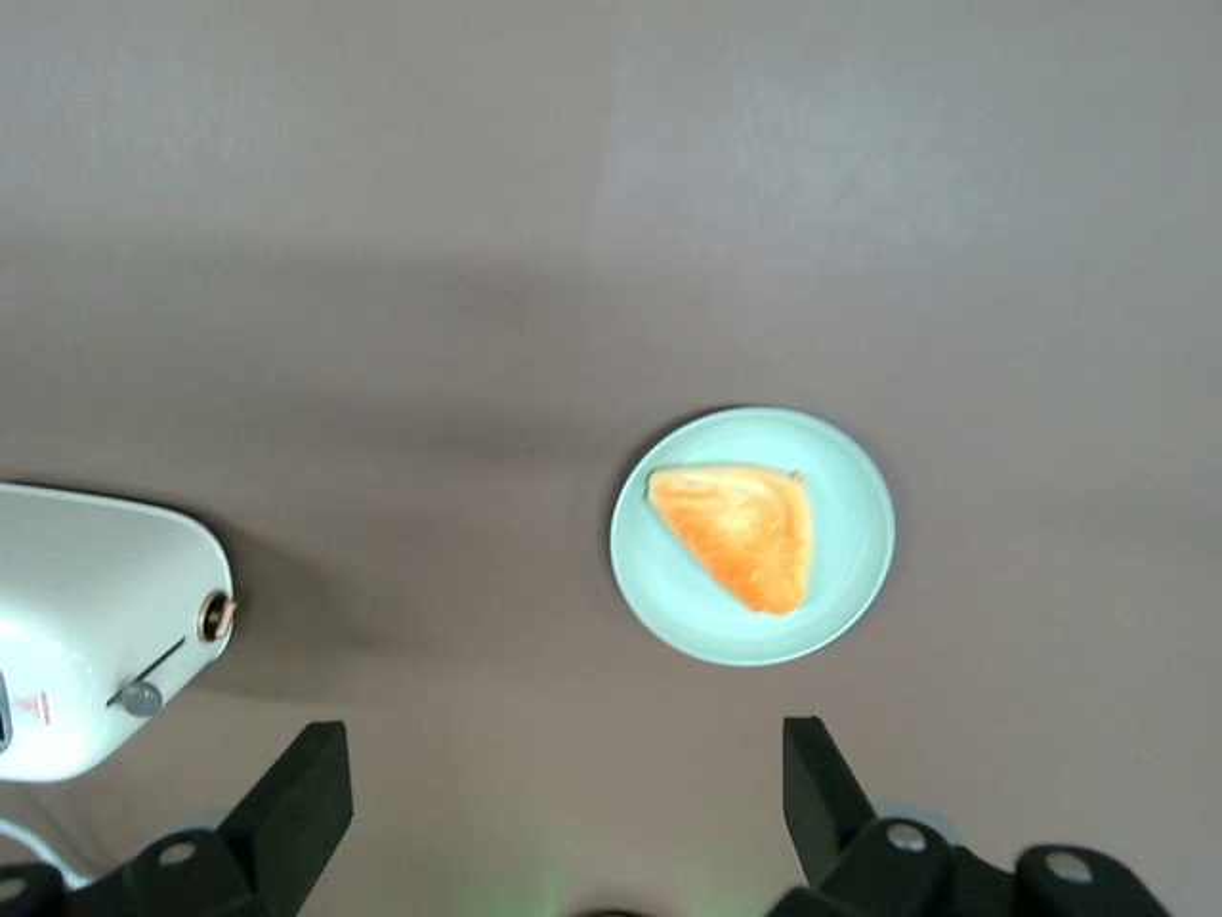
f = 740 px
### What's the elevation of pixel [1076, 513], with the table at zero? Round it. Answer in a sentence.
It's 0 cm up.

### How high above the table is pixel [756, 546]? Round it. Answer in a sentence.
Its height is 4 cm.

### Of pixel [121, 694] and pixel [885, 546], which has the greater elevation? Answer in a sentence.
Pixel [121, 694] is higher.

